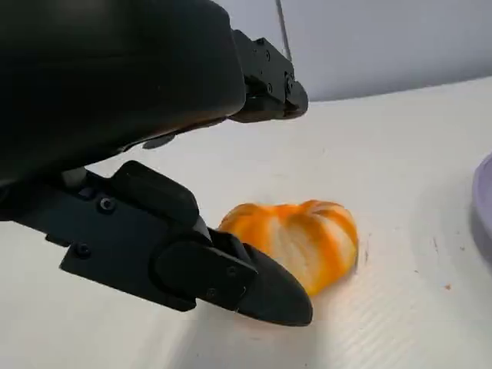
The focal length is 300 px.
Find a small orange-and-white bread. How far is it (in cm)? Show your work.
Position in the image: (310, 237)
Endpoints: (264, 206), (351, 268)
Apparent size = sqrt((351 - 264)^2 + (268 - 206)^2) = 107 px
True size: about 7.2 cm
Depth = focal length * true size / apparent size = 300 * 7.2 / 107 = 20.2 cm
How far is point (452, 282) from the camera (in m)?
0.19
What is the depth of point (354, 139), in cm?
35.9
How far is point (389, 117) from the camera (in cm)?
37.5
